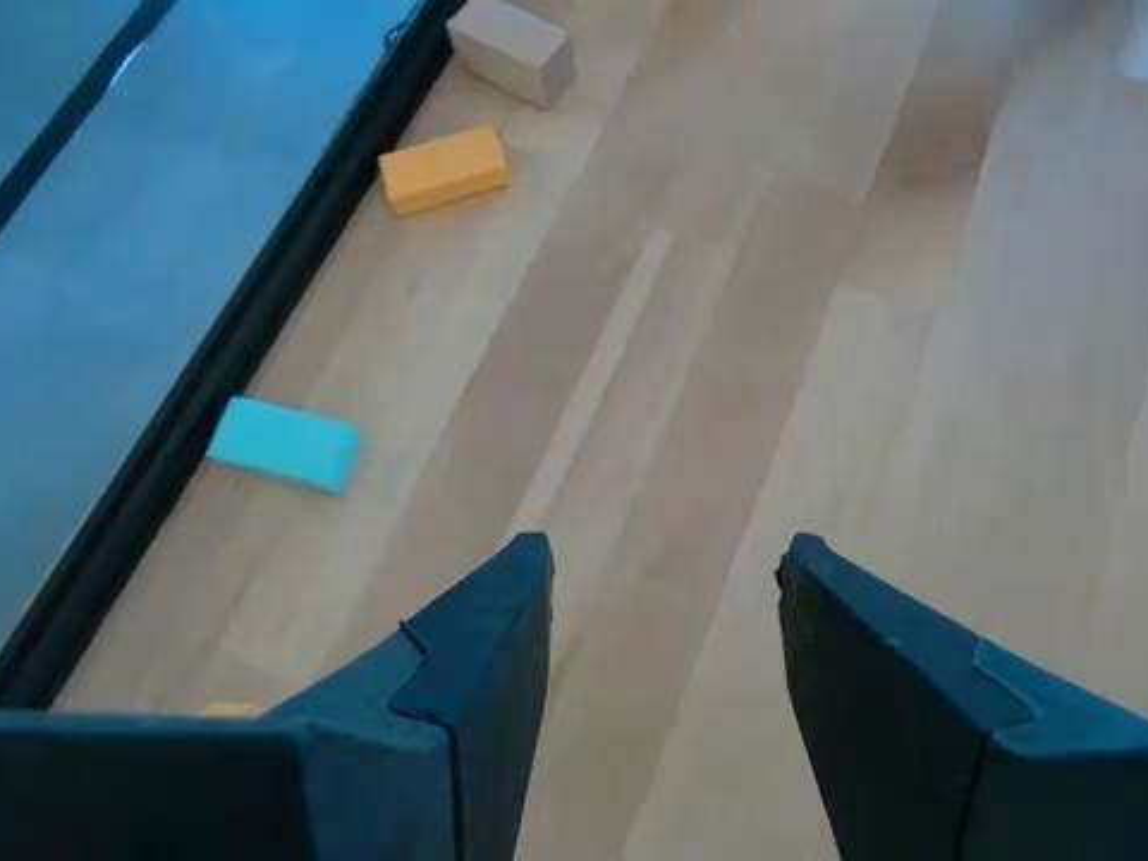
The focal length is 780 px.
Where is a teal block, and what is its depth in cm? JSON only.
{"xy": [278, 441], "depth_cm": 34.6}
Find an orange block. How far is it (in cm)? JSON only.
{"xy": [448, 168], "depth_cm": 39.4}
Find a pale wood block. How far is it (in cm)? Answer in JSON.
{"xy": [510, 46], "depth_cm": 40.3}
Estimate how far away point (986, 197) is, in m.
0.382
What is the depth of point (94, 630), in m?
0.332
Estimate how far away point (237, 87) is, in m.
0.445
